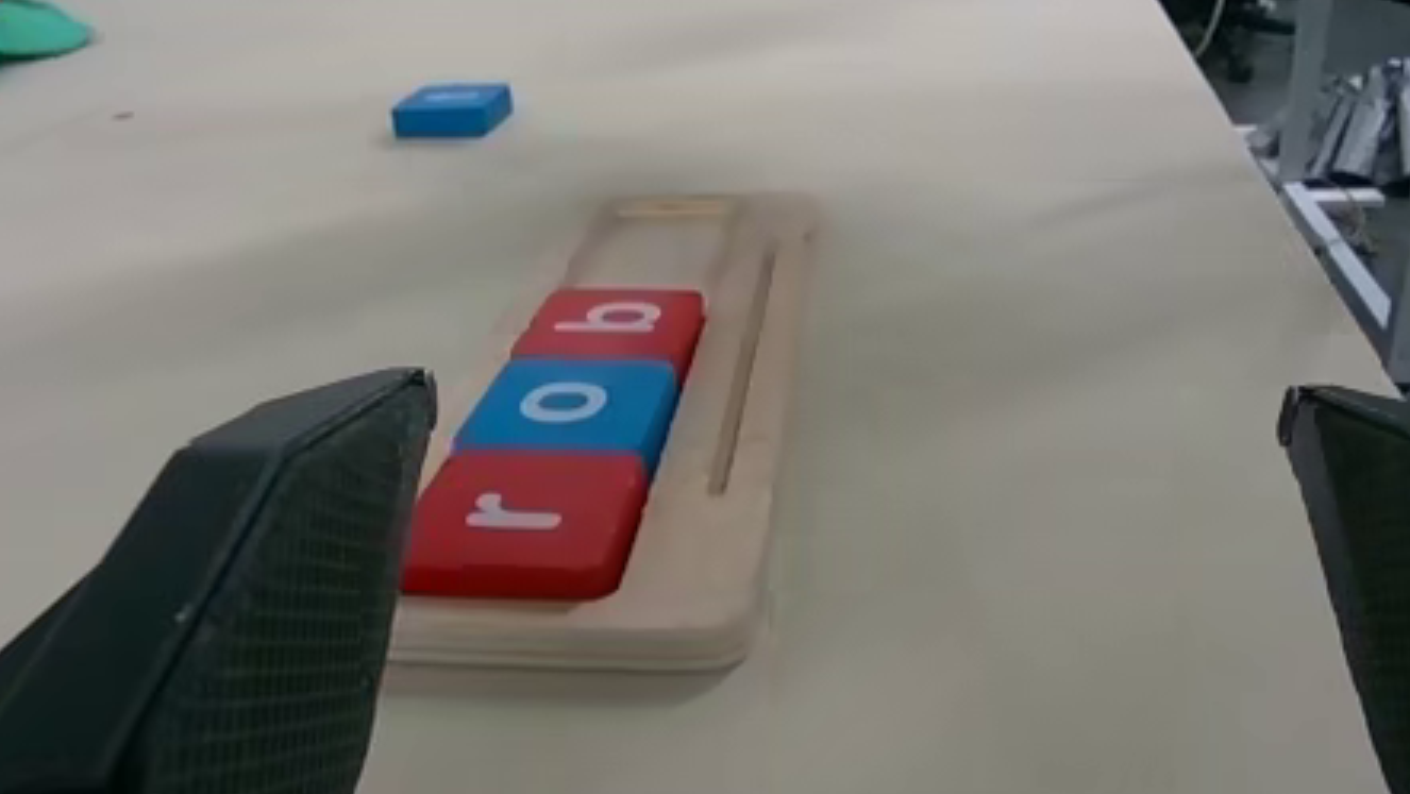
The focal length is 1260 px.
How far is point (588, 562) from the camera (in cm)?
16.5
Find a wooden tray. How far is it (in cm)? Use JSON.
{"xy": [687, 604], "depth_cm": 16.3}
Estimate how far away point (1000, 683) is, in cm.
15.6
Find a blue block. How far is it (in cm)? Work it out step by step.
Location: (547, 406)
Edge pixels: (487, 394), (667, 420)
Apparent size = √((667 - 487)² + (420 - 394)²) = 182 px
Real size ≈ 3.1 cm
Depth = focal length × real size / apparent size = 1260 × 3.1 / 182 = 21.5 cm
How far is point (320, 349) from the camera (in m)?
0.248
